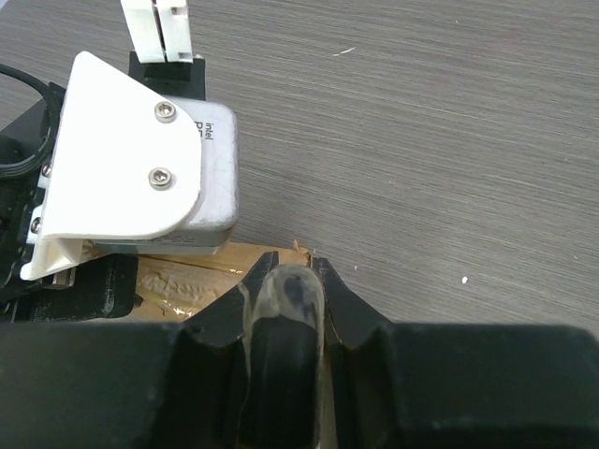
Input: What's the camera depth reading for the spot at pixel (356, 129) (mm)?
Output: Looks like 328mm.
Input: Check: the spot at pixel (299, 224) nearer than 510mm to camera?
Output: Yes
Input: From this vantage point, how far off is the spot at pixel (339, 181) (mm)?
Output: Maybe 312mm.
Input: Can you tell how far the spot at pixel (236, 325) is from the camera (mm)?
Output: I'd estimate 79mm.
